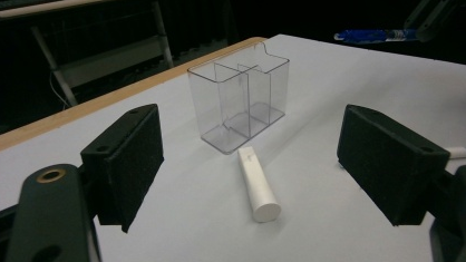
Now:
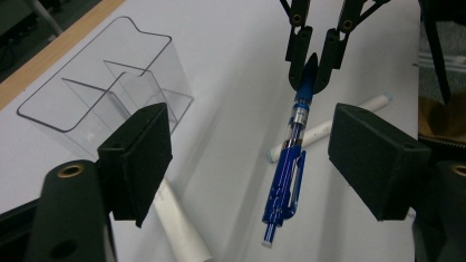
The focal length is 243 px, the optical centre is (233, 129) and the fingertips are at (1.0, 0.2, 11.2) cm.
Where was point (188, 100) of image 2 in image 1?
[281, 114]
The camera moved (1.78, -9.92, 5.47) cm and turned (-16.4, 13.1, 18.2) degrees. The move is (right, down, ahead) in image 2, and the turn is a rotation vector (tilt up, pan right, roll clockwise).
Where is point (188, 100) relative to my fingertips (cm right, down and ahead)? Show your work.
Match in image 1: (281, 114)
Lens distortion: small
Corrected for the turn = (281, 114) rotated by (16.4, -13.1, -18.2) degrees = (208, 36)
Disparity in y = 36 − 100 = -64 px
Pixels from centre = 36 − 129 = -93 px
Depth = (focal length × move down − pixels from centre × move ahead) / disparity = (243 × (-9.92) − (-93) × 5.47) / (-64) = (-2410.56 − (-508.71)) / (-64) = -1901.85 / (-64) = 29.7 cm
Right of the camera = (x − centre x) × depth / focal length = (188 − 233) × 29.7 / 243 = -5.5 cm
Down from the camera = (y − centre y) × depth / focal length = (100 − 129) × 29.7 / 243 = -3.5 cm
From the fingertips = (right, down, depth) − fingertips = (-5.5, -3.5, 29.7) − (1.0, 0.2, 11.2) = (-6.5, -3.7, 18.5) cm
Between the fingers? no
